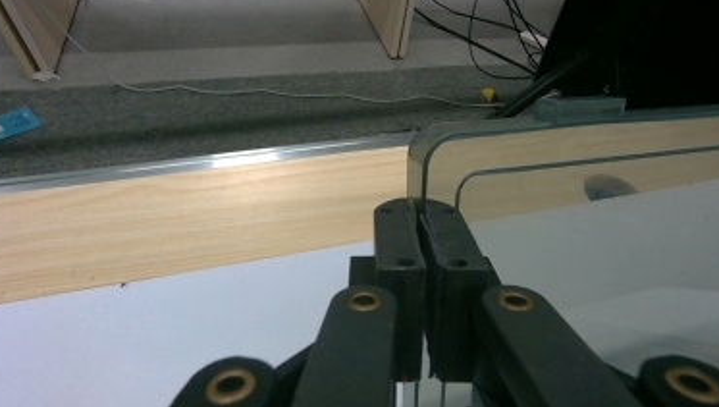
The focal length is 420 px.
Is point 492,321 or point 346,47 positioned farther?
point 346,47

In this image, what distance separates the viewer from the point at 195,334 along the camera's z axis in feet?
1.003

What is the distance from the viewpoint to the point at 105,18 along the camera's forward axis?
1190 millimetres

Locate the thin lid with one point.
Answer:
[596,236]

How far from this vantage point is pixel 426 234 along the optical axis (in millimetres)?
92

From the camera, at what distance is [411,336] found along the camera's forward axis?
0.081 metres

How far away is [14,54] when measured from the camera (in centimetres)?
110.3

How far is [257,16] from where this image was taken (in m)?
1.376

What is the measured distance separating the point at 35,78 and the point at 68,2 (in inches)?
8.48

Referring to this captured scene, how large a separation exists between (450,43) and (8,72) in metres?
1.342

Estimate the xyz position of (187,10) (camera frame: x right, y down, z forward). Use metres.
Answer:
(-0.514, -0.580, 1.282)

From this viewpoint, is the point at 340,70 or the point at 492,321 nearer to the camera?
the point at 492,321

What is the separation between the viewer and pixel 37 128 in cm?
118.1

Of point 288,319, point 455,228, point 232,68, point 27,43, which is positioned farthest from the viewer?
point 232,68

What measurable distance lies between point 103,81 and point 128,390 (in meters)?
1.197

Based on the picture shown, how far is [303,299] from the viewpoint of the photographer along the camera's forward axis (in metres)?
0.305

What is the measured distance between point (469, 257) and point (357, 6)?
1640mm

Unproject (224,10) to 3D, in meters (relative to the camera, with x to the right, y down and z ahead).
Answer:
(-0.419, -0.601, 1.324)
